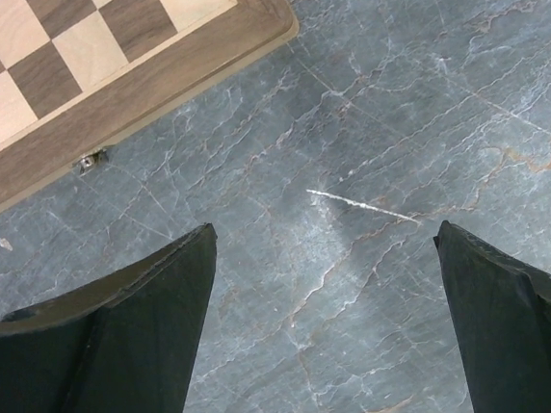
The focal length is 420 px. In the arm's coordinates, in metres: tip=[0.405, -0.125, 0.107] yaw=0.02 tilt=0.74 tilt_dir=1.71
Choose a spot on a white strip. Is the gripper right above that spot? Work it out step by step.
White strip: at (353, 203)
Where the gripper would land: (346, 191)
Offset right in the image ~ 0.004 m
Offset up in the image ~ -0.007 m
Image right, in the arm's axes = (cos(yaw), sin(yaw)) = (cos(0.02), sin(0.02)) = (1.000, 0.020)
Image up, in the arm's axes = (-sin(yaw), cos(yaw)) = (-0.020, 1.000)
Move = offset right * image right + offset up * image up = 0.004 * (1.000, 0.020) + (-0.007) * (-0.020, 1.000) = (0.004, -0.007) m
Goal = tip + move = (0.405, -0.125) + (0.004, -0.007) = (0.409, -0.132) m
Distance to move = sqrt(0.004**2 + (-0.007)**2) = 0.008 m
Lined up (within 0.02 m)? 0.008 < 0.02, so yes
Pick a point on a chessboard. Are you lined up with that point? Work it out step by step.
Chessboard: at (109, 32)
Where the gripper would land: (346, 191)
Offset right in the image ~ -0.119 m
Offset up in the image ~ 0.084 m
Image right, in the arm's axes = (cos(yaw), sin(yaw)) = (cos(0.02), sin(0.02)) = (1.000, 0.020)
Image up, in the arm's axes = (-sin(yaw), cos(yaw)) = (-0.020, 1.000)
Move = offset right * image right + offset up * image up = -0.119 * (1.000, 0.020) + 0.084 * (-0.020, 1.000) = (-0.121, 0.082) m
Goal = tip + move = (0.405, -0.125) + (-0.121, 0.082) = (0.284, -0.043) m
Distance to move = sqrt((-0.121)**2 + 0.082**2) = 0.146 m
Lined up (within 0.02 m)? 0.146 >= 0.02, so no
